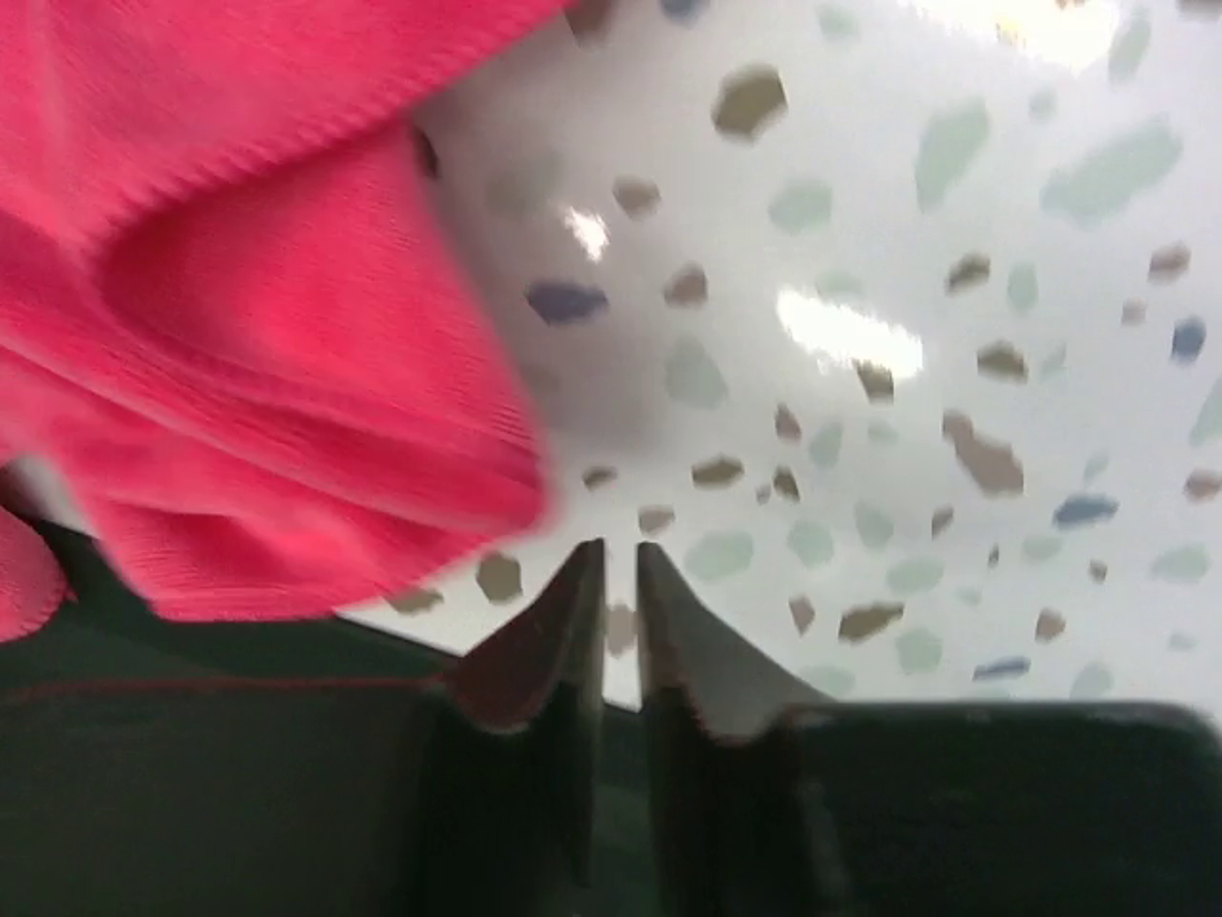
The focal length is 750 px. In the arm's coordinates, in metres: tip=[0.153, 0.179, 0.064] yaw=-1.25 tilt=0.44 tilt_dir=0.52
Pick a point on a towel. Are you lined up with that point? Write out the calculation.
Towel: pixel (260, 377)
Spot straight below the gripper: (641, 442)
Error right in the picture ≈ -0.071 m
Error up in the picture ≈ 0.034 m
Picture right, in the arm's axes = (cos(yaw), sin(yaw)) = (cos(-1.25), sin(-1.25)) = (0.315, -0.949)
Picture up, in the arm's axes = (-sin(yaw), cos(yaw)) = (0.949, 0.315)
Move = error right * picture right + error up * picture up = -0.071 * (0.315, -0.949) + 0.034 * (0.949, 0.315) = (0.010, 0.078) m
New position = tip + move = (0.153, 0.179) + (0.010, 0.078) = (0.163, 0.257) m
Distance to move = sqrt(0.010^2 + 0.078^2) = 0.079 m
Lined up (within 0.02 m)? 0.079 >= 0.02, so no
